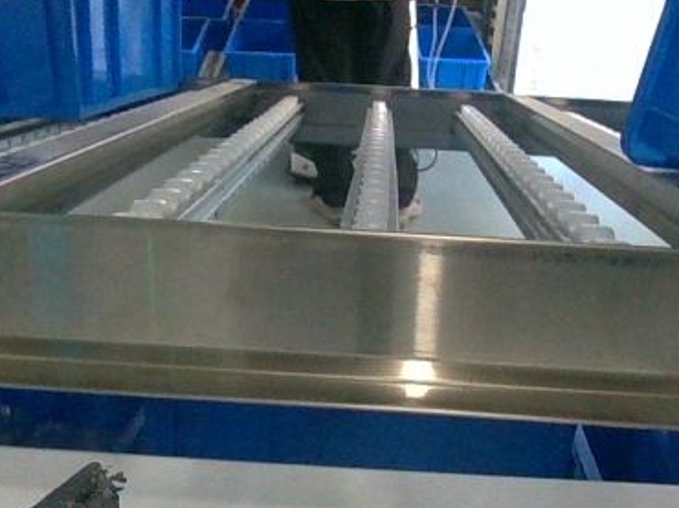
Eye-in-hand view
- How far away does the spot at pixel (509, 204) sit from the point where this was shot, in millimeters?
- It's 706 millimeters away.
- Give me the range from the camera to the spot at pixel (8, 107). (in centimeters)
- That's 88.1 centimeters.
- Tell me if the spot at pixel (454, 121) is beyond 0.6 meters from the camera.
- yes
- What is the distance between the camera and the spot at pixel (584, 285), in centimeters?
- The depth is 35.5 centimeters.
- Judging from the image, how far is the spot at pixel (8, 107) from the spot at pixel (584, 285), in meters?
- roughly 0.753 meters
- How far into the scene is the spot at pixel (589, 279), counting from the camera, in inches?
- That's 13.9 inches.
